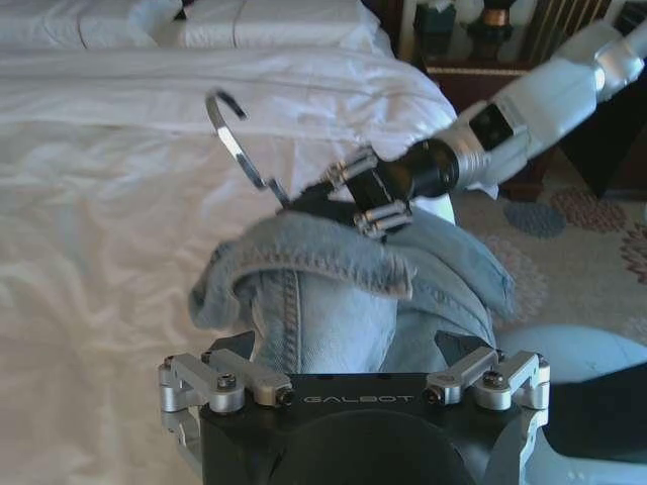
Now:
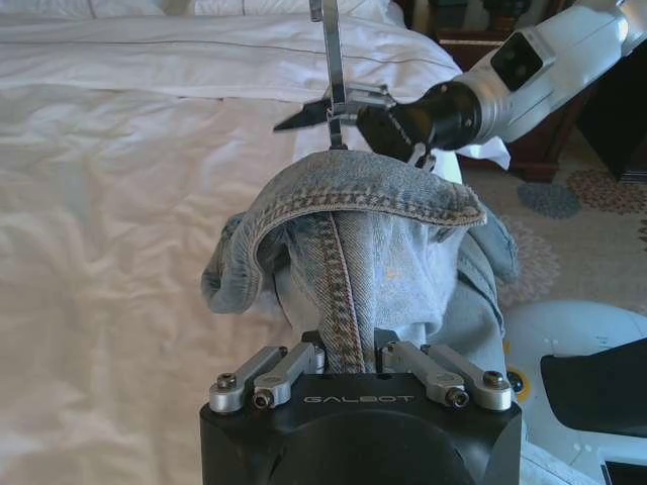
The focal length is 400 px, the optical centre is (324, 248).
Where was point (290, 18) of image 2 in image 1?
[281, 51]
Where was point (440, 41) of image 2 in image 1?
[427, 70]
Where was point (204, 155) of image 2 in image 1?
[202, 195]
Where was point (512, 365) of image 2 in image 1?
hidden
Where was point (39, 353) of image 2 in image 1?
[45, 414]
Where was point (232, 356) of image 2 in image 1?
hidden
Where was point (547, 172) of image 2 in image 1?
[531, 192]
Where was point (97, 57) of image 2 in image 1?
[90, 92]
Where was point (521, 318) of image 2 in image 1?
[512, 345]
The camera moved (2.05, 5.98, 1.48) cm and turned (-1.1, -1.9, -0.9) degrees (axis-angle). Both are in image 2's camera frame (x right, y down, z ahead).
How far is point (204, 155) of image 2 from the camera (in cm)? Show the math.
Match in image 1: (202, 195)
Lens distortion: small
Corrected for the turn = (202, 195) rotated by (1.1, 1.9, 0.9) degrees = (217, 186)
Disparity in y = 186 − 155 = 31 px
Pixels from centre = 186 − 248 = -62 px
Depth = (focal length × move down − pixels from centre × move ahead) ÷ disparity = (400 × 5.98 − (-62) × 1.48) ÷ 31 = (2392 − (-91.76)) ÷ 31 = 2483.76 ÷ 31 = 80.1 cm
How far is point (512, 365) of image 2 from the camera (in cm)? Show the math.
Match in image 1: hidden, so can't triangulate
Depth by eye ≈ 88.2 cm
